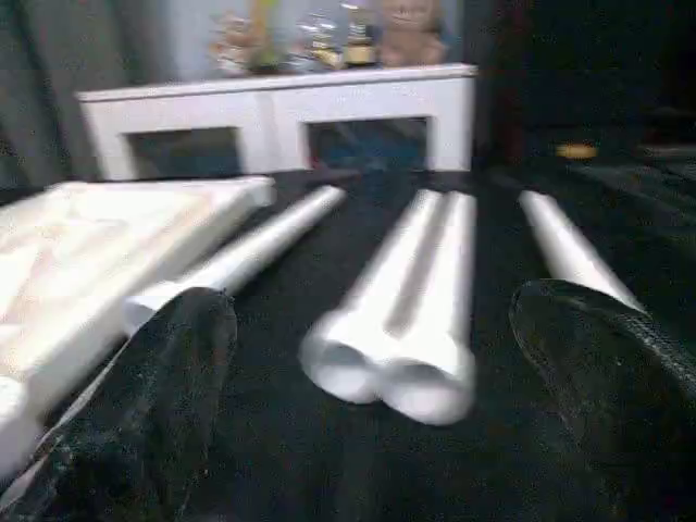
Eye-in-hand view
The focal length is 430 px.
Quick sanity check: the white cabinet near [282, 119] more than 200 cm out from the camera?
No.
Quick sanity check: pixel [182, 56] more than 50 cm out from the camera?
Yes.
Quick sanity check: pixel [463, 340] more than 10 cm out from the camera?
Yes.
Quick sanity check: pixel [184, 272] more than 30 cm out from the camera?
Yes.
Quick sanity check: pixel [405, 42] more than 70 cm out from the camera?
Yes.
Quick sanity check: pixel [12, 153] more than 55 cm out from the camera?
Yes.
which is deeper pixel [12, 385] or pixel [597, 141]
Pixel [597, 141].
